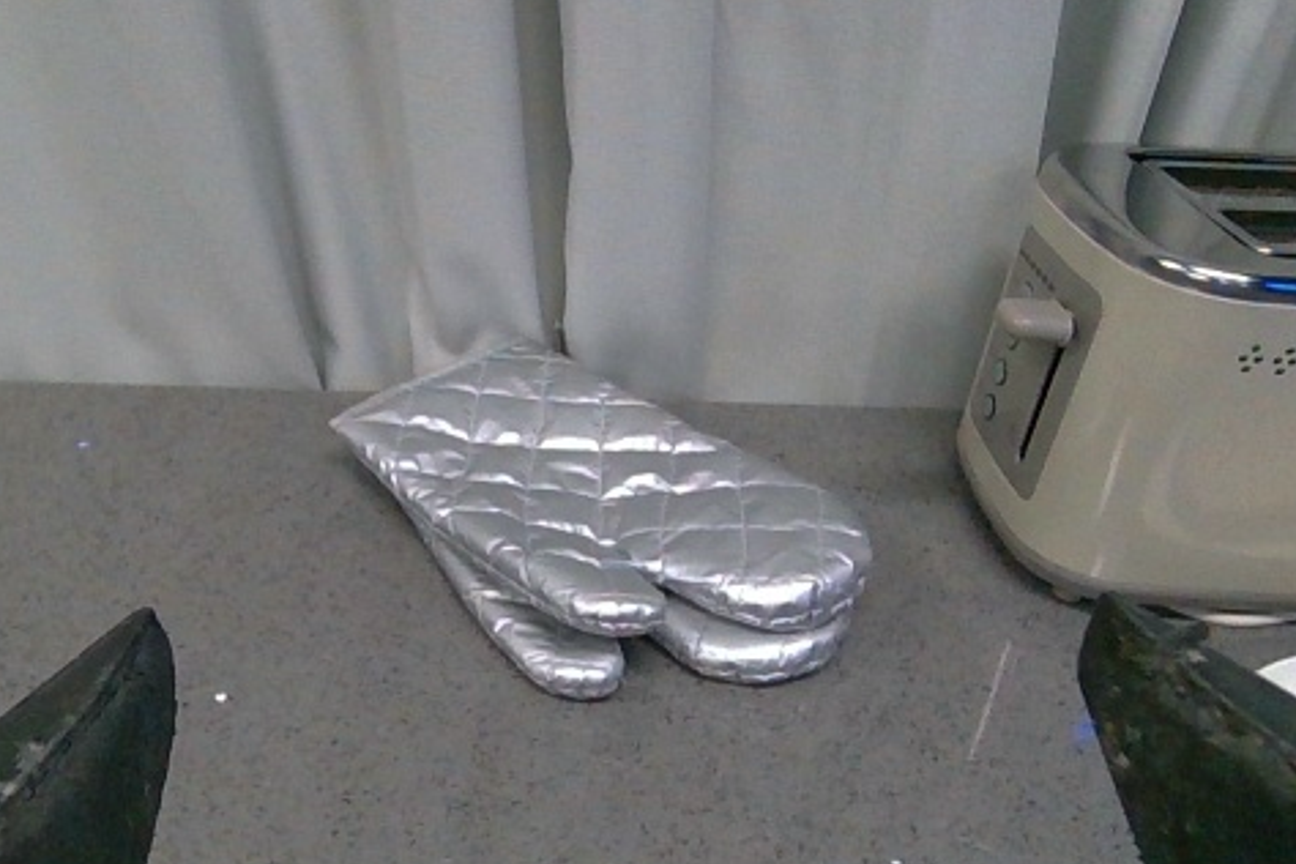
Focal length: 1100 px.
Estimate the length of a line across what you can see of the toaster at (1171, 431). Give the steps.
True size ≈ 23.6 cm
Edge pixels: (1171, 151), (1171, 605)
Size in pixels = 605 - 151 = 454 px
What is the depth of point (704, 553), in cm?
50.3
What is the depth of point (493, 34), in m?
0.57
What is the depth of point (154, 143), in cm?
61.4
